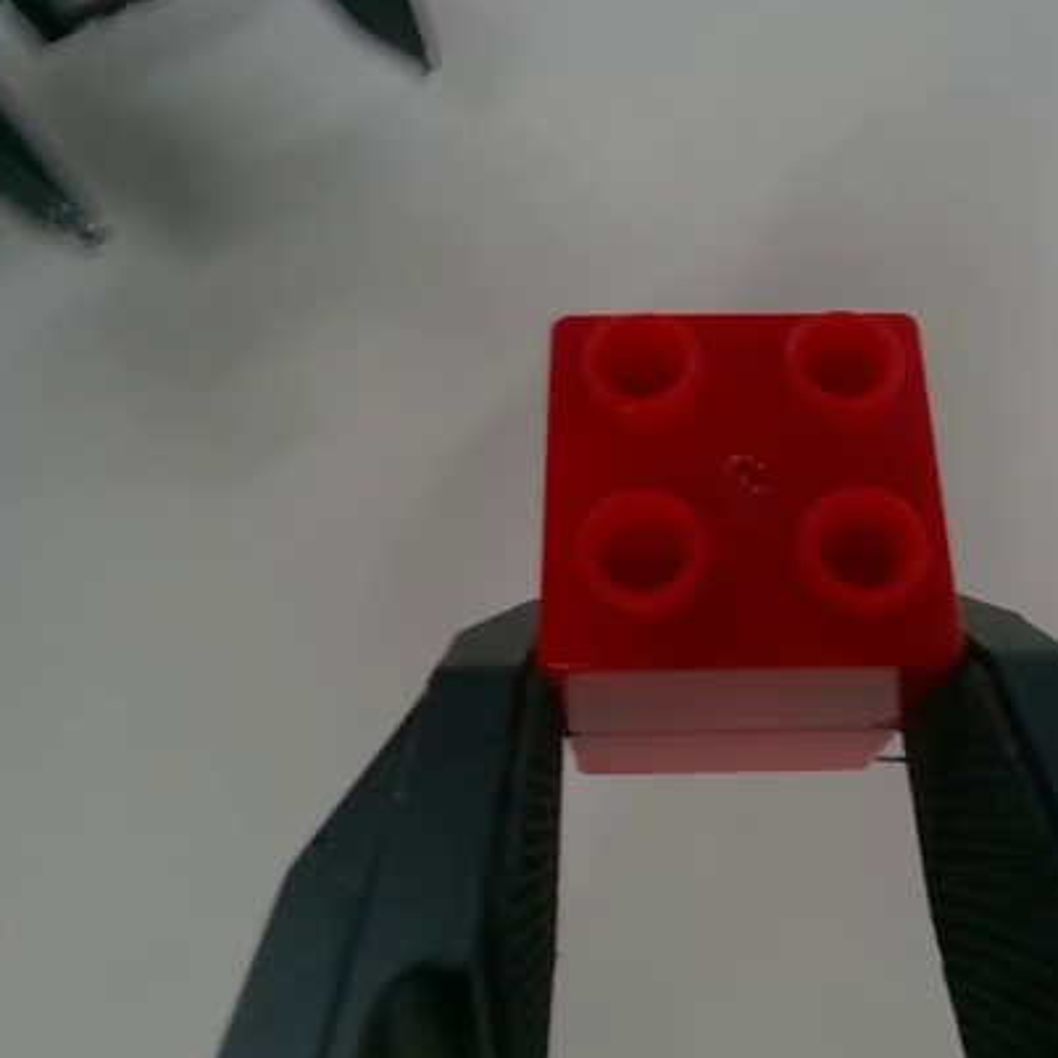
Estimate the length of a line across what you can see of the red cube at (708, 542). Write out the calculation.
Real size ≈ 3.1 cm
Edges: (546, 542), (946, 542)
Size in pixels = 946 - 546 = 400 px
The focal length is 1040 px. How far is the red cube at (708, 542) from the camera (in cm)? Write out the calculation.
Distance from the camera = focal length * real size / size in pixels = 1040 * 3.1 / 400 = 8.1 cm
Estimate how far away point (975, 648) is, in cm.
7.9
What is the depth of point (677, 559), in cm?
8.1
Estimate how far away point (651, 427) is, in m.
0.084
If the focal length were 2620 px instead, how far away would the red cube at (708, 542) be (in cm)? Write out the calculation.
Distance from the camera = focal length * real size / size in pixels = 2620 * 3.1 / 400 = 20.3 cm
